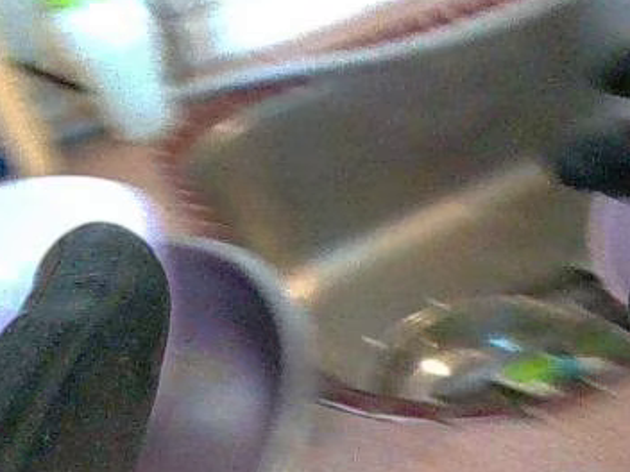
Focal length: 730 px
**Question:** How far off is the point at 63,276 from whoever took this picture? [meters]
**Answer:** 0.087

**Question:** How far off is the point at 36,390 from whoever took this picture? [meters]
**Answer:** 0.068

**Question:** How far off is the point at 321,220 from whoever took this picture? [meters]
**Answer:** 0.497

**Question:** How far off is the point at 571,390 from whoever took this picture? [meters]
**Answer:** 0.199

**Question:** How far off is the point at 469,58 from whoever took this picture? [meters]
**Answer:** 0.502

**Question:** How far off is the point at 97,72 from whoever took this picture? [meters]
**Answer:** 0.407

